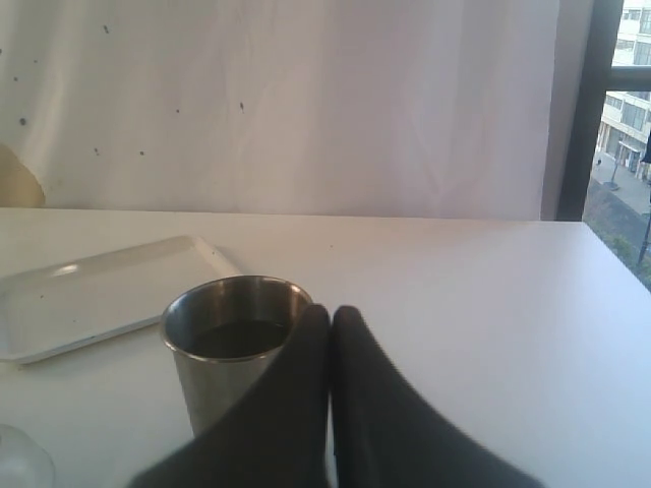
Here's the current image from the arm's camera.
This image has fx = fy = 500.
Q: The point at 23,108 — depth?
A: I'd say 76.3 cm.
Q: how far away is the point at 495,155 from the camera in this shot
A: Around 69.6 cm.
Q: Find the depth of the point at 511,204.
A: I'd estimate 72.1 cm.
Q: Would you say the point at 563,220 lies more than 44 cm from where the camera is?
A: yes
Q: How far off is the point at 303,249 from whoever took this picture?
A: The camera is 65.8 cm from the point at 303,249.
Q: What's the camera's distance to the point at 548,158?
A: 73.4 cm.
